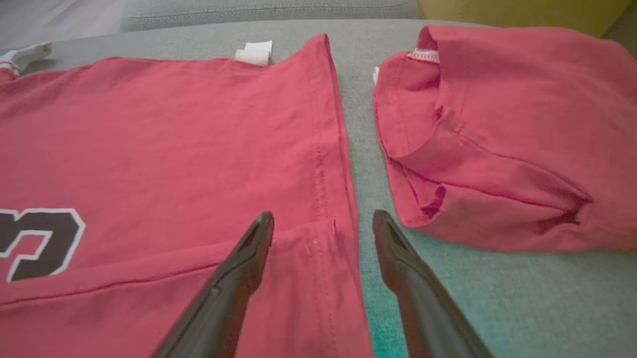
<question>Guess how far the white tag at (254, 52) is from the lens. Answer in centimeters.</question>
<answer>21.4</answer>
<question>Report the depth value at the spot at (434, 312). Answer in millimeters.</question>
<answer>63</answer>
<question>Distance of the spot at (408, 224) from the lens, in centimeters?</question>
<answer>12.5</answer>
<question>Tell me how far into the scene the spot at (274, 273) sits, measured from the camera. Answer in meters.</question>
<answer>0.110</answer>
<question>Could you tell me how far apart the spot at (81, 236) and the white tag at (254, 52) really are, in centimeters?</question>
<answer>18.7</answer>
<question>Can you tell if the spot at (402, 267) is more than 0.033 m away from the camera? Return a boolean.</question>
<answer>True</answer>
